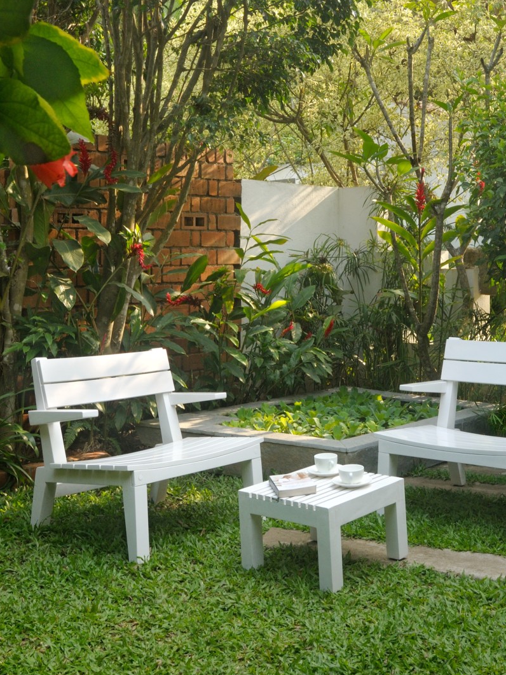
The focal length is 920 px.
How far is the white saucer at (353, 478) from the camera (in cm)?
372.5
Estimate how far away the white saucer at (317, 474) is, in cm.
396.5
